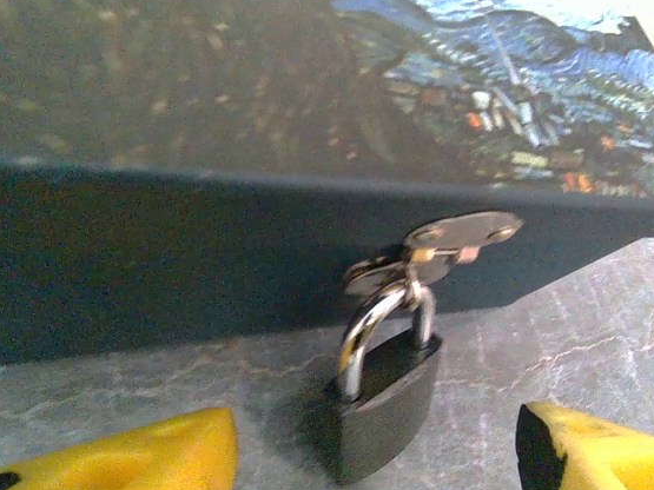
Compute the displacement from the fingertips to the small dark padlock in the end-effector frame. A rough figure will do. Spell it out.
right: one millimetre; up: six millimetres; forward: three millimetres
